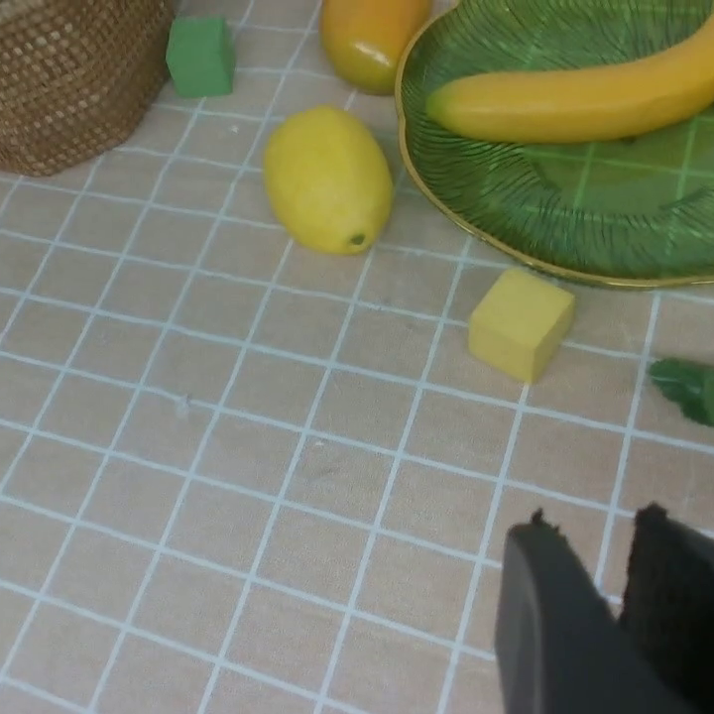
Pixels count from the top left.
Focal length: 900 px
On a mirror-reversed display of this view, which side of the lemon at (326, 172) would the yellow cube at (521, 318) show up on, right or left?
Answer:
left
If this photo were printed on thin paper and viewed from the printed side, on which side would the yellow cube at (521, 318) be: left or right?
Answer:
right
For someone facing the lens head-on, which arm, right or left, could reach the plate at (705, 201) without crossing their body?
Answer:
left
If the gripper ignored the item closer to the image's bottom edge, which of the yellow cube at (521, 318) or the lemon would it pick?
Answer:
the lemon
